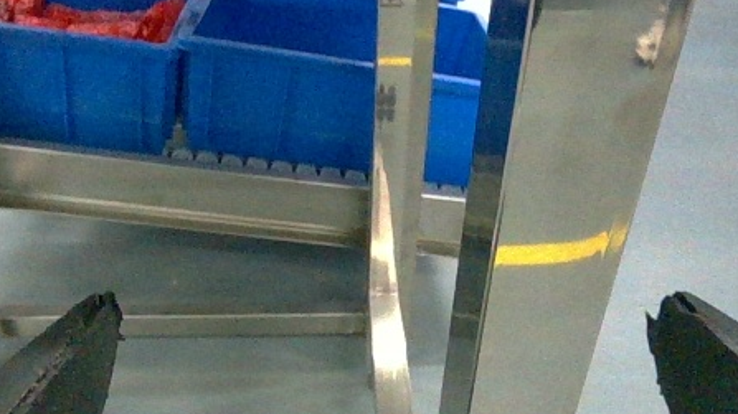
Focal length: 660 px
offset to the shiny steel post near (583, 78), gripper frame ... Right: 5 cm, up: 1 cm and forward: 7 cm.
